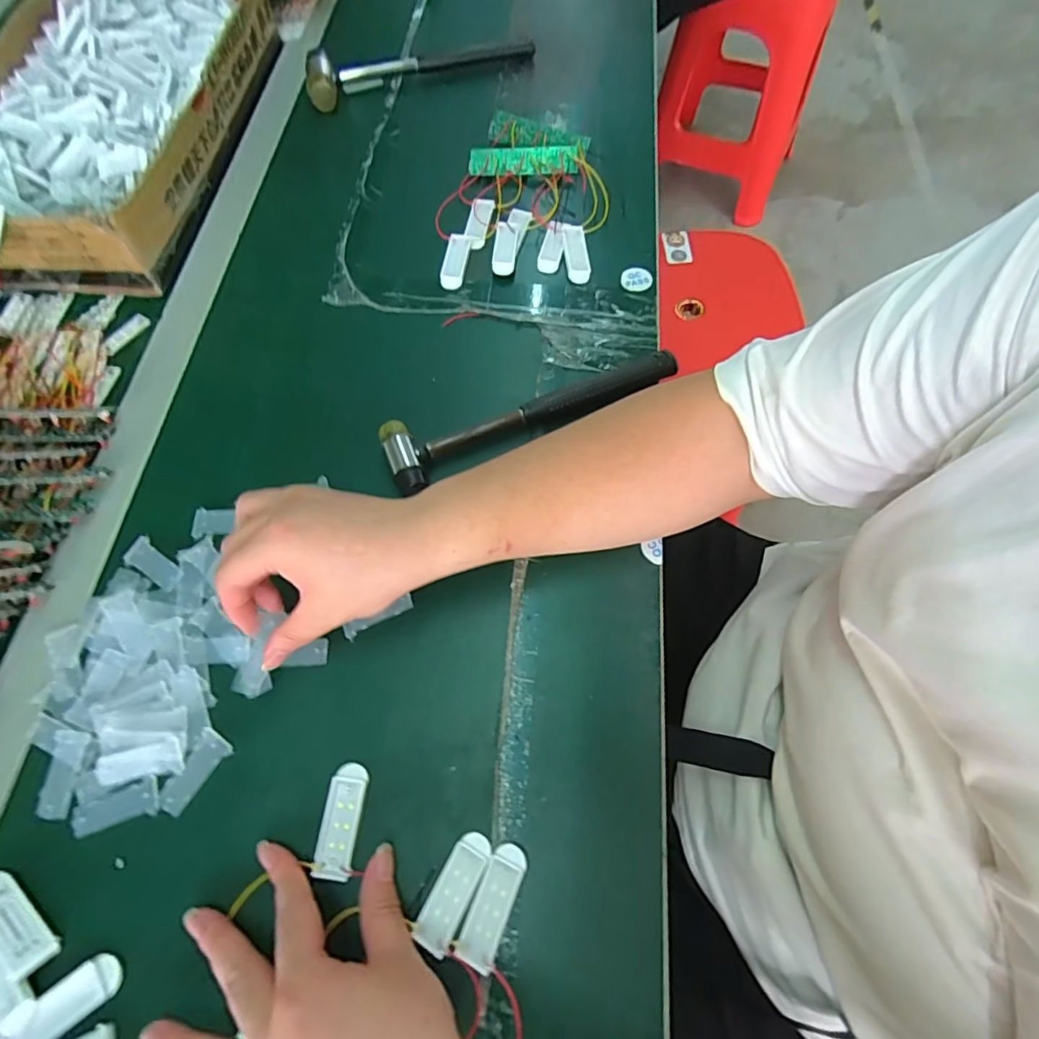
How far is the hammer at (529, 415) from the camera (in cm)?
41.1
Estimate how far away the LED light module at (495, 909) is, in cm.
29.0
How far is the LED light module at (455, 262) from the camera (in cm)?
48.2
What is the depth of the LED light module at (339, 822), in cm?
31.1
